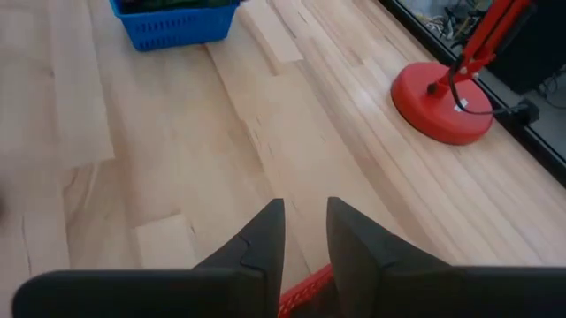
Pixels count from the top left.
You point straight at the blue basket @ (x=181, y=26) after moving 13.8 cm left and 8.7 cm up.
Right now, the red basket @ (x=303, y=291) is 11.9 cm from the gripper tips.
Only counting the approach direction, the blue basket @ (x=181, y=26) is forward of the fingertip plane by 30.3 cm.
